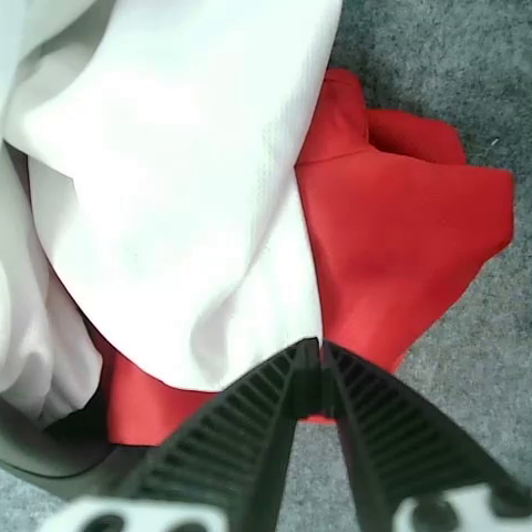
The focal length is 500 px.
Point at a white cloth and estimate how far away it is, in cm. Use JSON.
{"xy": [159, 119], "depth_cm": 13.0}
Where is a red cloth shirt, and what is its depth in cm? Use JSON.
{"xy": [406, 221], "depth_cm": 14.6}
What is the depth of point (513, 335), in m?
0.21
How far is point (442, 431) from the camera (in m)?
0.09
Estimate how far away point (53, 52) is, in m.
0.13
